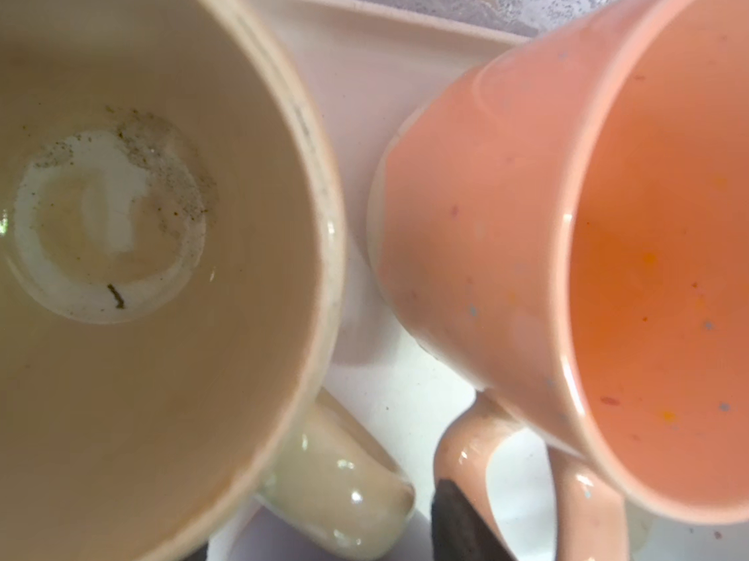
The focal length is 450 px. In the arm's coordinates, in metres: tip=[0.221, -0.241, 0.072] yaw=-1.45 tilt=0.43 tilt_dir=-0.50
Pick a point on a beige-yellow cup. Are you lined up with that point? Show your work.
Beige-yellow cup: pixel (17, 253)
Spot straight below the gripper: (268, 386)
Error right in the image: about -0.069 m
Error up in the image: about 0.047 m
Image right, in the arm's axes = (cos(yaw), sin(yaw)) = (cos(-1.45), sin(-1.45)) = (0.121, -0.993)
Image up, in the arm's axes = (-sin(yaw), cos(yaw)) = (0.993, 0.121)
Move = error right * image right + error up * image up = -0.069 * (0.121, -0.993) + 0.047 * (0.993, 0.121) = (0.038, 0.074) m
New position = tip + move = (0.221, -0.241) + (0.038, 0.074) = (0.259, -0.167) m
Distance to move = sqrt(0.038^2 + 0.074^2) = 0.083 m
Lined up (within 0.02 m)? 0.083 >= 0.02, so no
